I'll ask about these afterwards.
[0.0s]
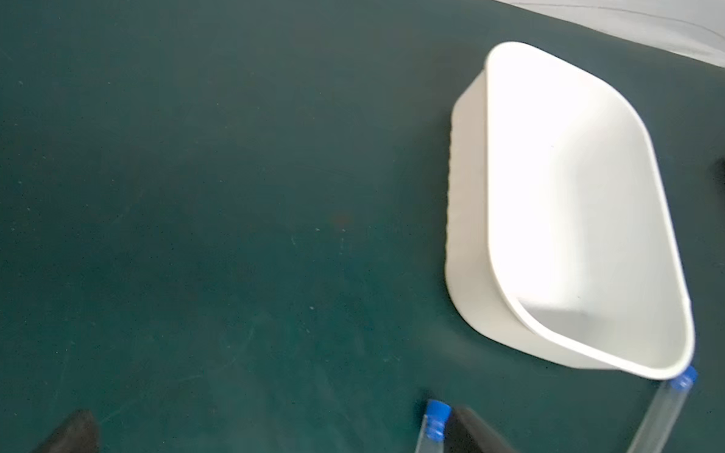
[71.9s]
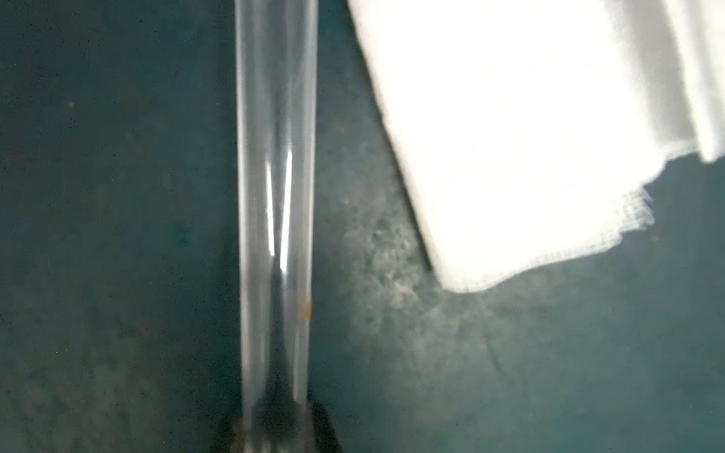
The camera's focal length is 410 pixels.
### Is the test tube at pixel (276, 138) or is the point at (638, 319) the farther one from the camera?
point at (638, 319)

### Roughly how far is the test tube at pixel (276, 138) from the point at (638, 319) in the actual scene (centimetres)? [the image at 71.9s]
8.9

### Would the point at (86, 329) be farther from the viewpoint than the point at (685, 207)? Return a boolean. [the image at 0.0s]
False

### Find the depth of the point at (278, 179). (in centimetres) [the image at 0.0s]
30.7

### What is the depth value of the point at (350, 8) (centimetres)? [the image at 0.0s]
41.4

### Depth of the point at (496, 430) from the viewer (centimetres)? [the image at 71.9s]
10.9

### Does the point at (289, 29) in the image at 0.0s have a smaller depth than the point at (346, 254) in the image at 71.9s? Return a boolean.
False

